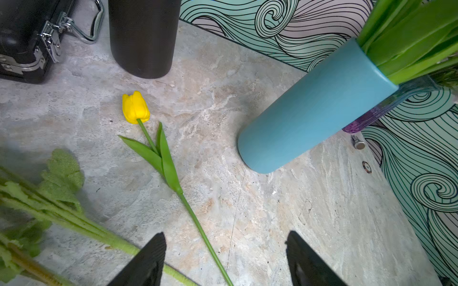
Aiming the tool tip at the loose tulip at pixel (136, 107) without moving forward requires 134 mm to the left and 28 mm up.
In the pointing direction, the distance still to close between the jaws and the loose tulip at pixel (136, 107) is 176 mm.
